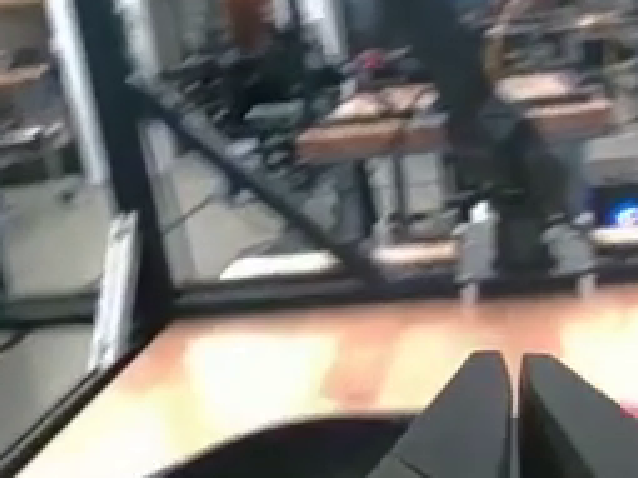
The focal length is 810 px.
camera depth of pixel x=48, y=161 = 390 cm
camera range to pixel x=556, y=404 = 8 cm
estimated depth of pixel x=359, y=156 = 174 cm
